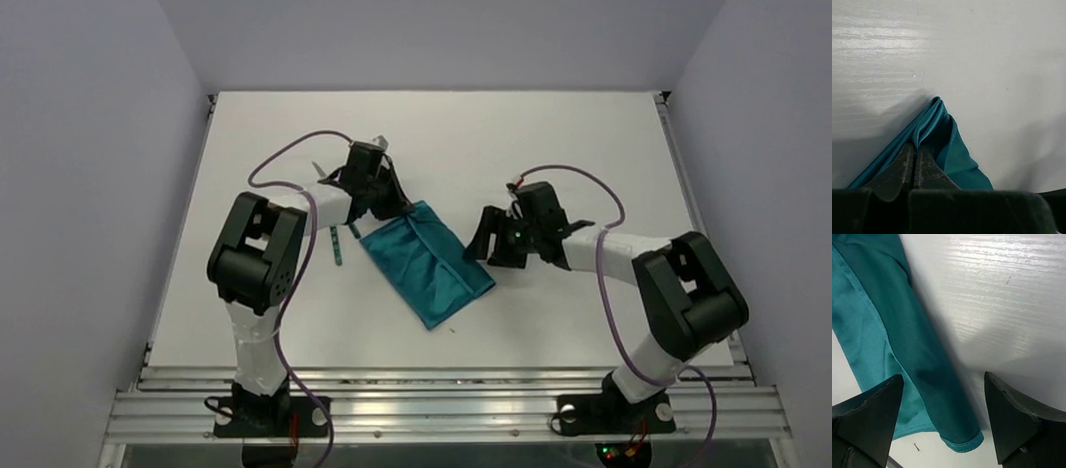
Does reaching the napkin at (x=956, y=155) mean moving the hand left or right?
[a] left [b] right
Answer: b
How much does the wrist need to advance for the fingertips to be even with the napkin at (x=956, y=155)?
[a] 0.046 m [b] 0.028 m [c] 0.017 m
Answer: c
